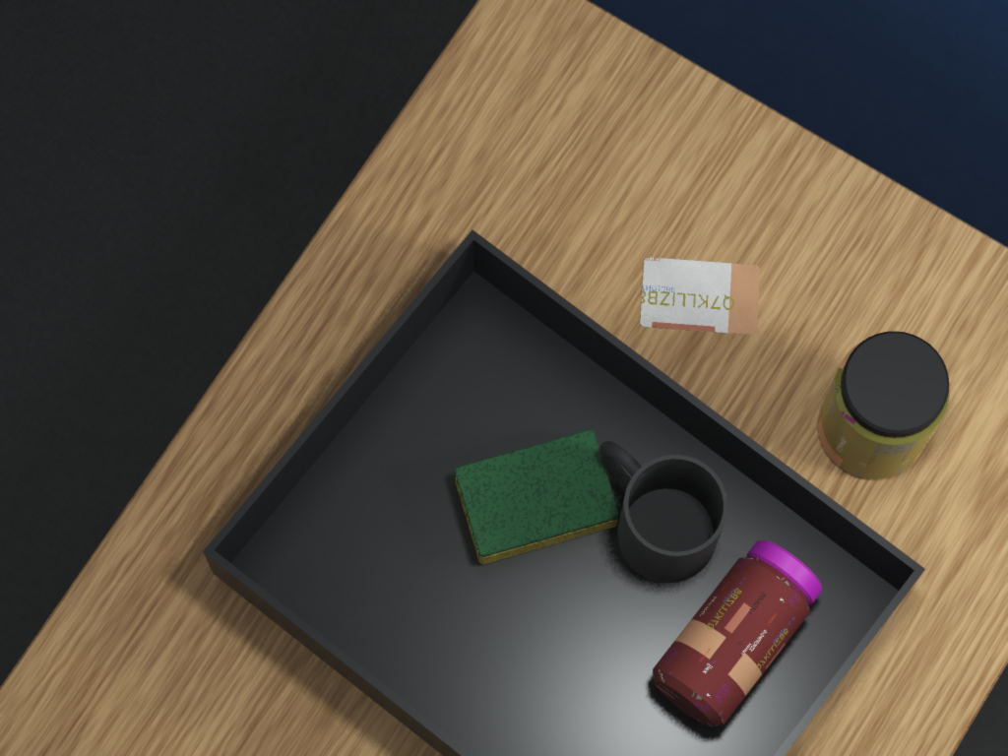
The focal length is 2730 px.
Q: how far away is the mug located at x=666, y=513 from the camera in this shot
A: Approx. 1.97 m
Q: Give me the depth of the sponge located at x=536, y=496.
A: Approx. 1.94 m
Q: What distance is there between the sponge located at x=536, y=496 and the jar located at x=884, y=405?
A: Approx. 0.26 m
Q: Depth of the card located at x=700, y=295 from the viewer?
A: Approx. 2.02 m
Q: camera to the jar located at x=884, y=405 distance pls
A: Approx. 1.87 m
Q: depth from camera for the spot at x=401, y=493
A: Approx. 1.97 m
